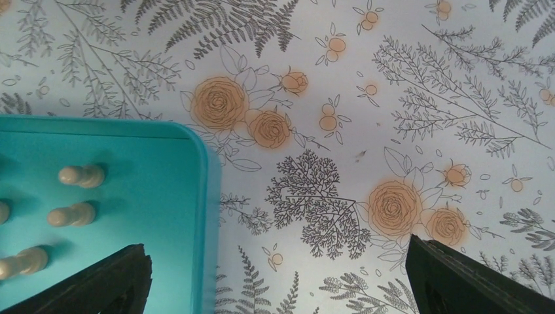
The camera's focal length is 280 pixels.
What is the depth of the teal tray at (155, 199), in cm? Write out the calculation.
Actual size ≈ 13.6 cm
Edge pixels: (11, 212), (217, 217)
Size in pixels = √((217 − 11)² + (217 − 212)²) = 206 px
Depth = focal length × actual size ÷ size in pixels = 280 × 13.6 ÷ 206 = 18.5 cm
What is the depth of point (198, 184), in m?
0.137
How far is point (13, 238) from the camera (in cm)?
18.0
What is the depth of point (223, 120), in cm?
20.0
